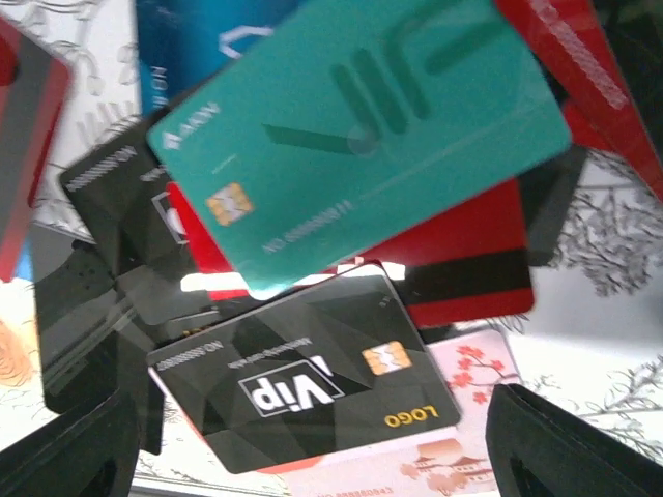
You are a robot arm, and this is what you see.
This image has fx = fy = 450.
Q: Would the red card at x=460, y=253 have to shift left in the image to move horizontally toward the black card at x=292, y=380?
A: yes
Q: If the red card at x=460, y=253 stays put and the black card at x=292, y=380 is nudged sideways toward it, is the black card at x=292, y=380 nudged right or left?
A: right
